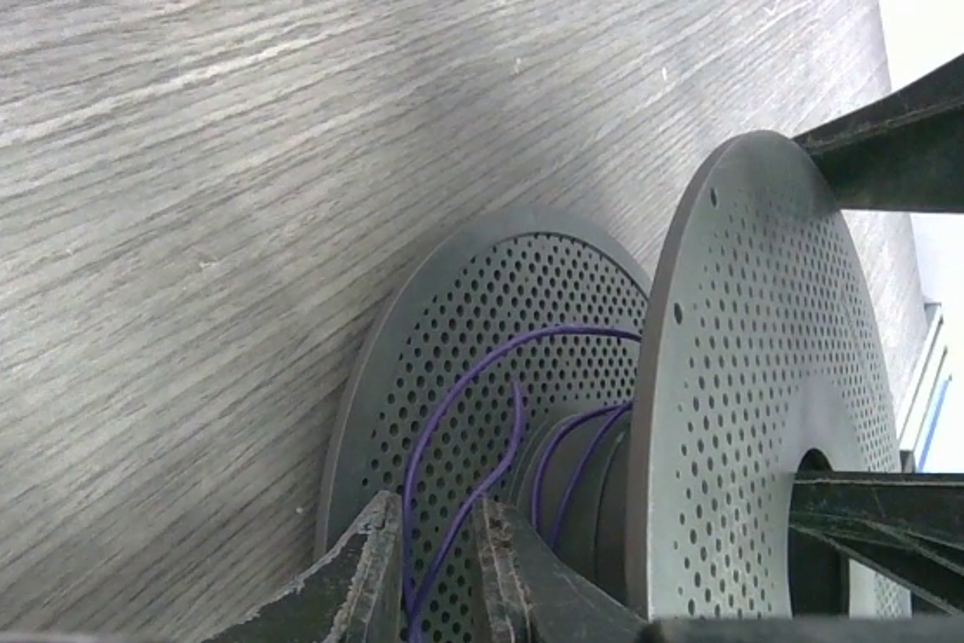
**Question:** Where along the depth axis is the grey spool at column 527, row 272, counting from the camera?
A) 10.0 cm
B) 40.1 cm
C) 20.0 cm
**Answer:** C

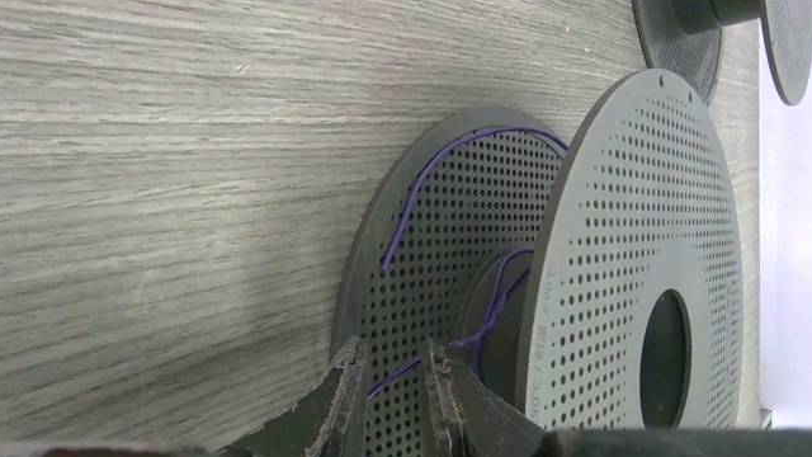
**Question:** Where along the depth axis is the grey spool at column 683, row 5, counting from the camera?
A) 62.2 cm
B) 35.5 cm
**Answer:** B

